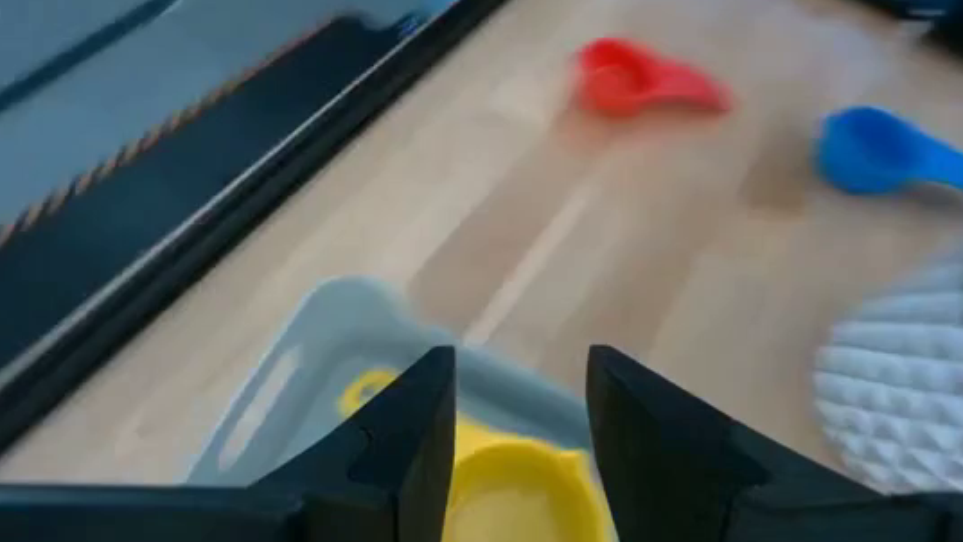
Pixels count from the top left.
Assuming the yellow cup at (525,519) and the light blue cup at (881,155) were identical in real size, which would cover more pixels, the yellow cup at (525,519) or the light blue cup at (881,155)?
the yellow cup
Is it accurate to tell a viewer of this photo that the light blue cup at (881,155) sits on the left side of the yellow cup at (525,519)?
no
In a photo editor, should I drag the light blue cup at (881,155) right or left to bring it horizontally closer to the yellow cup at (525,519)?
left
Which has less clearance from the photo's bottom edge, the yellow cup at (525,519) or the light blue cup at (881,155)?
the yellow cup
